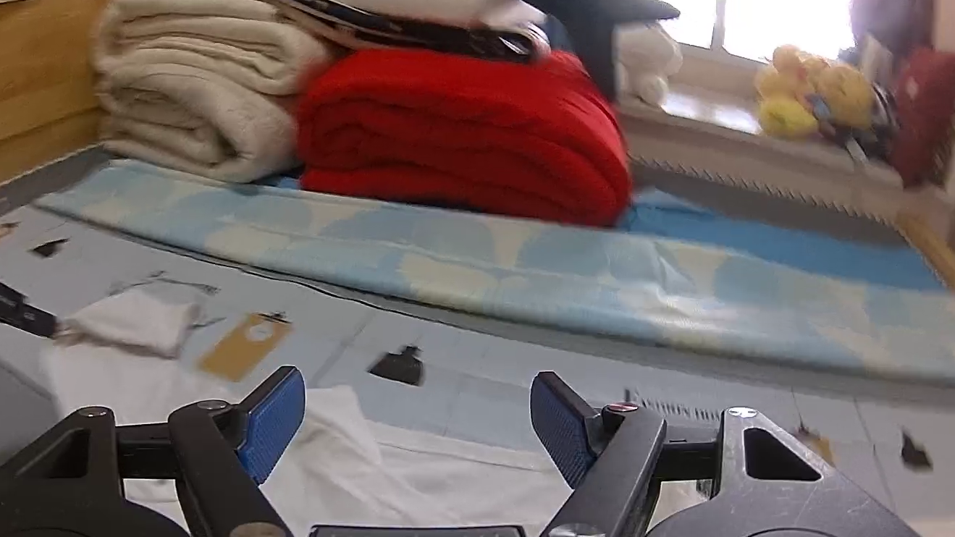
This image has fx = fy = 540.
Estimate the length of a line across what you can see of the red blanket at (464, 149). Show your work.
Physical size ≈ 24.8 cm
Opposite edges: (457, 205), (476, 59)
Apparent size = √((476 − 457)² + (205 − 59)²) = 147 px
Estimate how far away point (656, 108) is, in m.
1.188
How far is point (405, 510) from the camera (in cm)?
39.1
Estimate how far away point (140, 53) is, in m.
1.018
